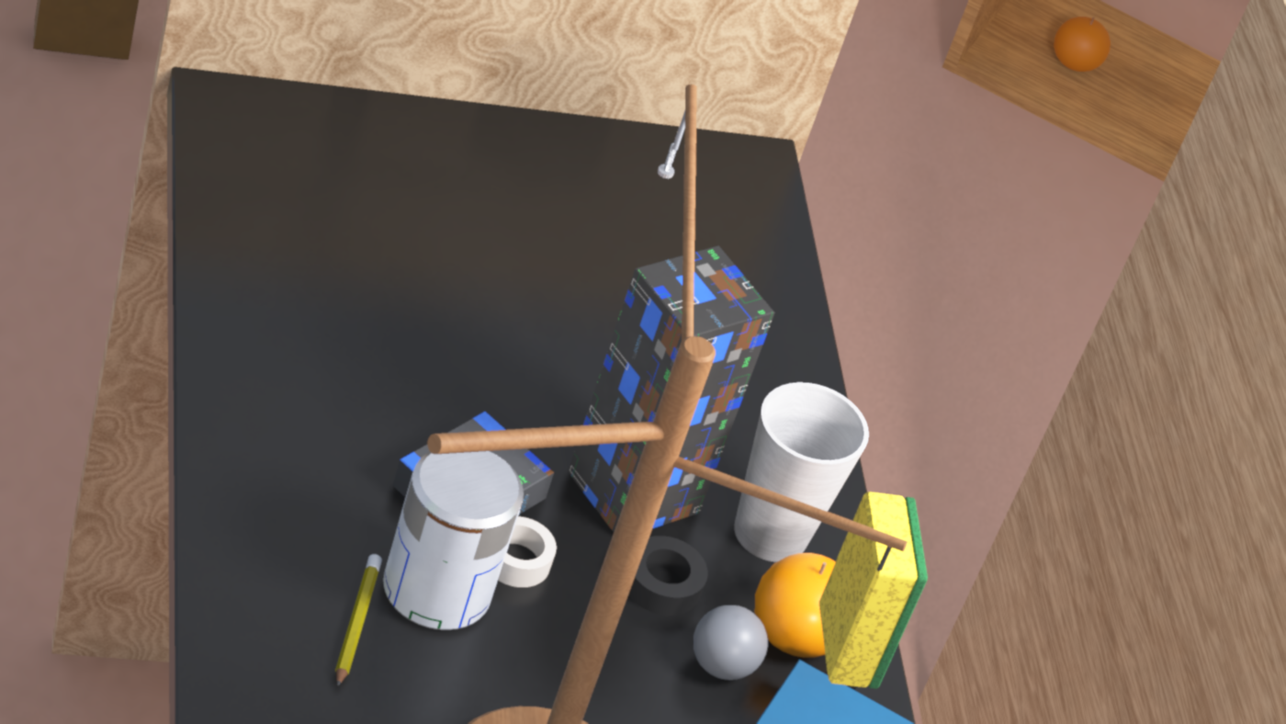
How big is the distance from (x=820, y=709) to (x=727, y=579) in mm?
149

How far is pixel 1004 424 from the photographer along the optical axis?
3.516 metres

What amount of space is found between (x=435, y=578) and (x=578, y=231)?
440 millimetres

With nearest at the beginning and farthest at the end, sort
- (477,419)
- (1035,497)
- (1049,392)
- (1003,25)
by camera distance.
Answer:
(477,419)
(1035,497)
(1049,392)
(1003,25)

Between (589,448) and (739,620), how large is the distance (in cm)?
18.1

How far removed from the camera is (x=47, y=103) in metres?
3.508

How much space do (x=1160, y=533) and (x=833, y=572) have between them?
0.806 metres

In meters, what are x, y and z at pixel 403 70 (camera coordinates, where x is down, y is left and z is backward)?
(-0.228, 0.187, -2.523)

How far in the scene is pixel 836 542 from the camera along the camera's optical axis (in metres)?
2.304

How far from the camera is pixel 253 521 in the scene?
2.183 m

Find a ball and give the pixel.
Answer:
(730,642)

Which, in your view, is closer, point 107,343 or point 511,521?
point 511,521

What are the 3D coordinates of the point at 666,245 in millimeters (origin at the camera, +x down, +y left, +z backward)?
(-90, -18, -2488)

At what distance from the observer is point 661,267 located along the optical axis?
215.9 cm

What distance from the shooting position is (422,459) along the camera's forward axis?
211.1 centimetres

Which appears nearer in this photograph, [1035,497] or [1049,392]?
[1035,497]

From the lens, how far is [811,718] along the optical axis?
213.3 cm

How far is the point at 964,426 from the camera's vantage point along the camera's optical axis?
11.476 ft
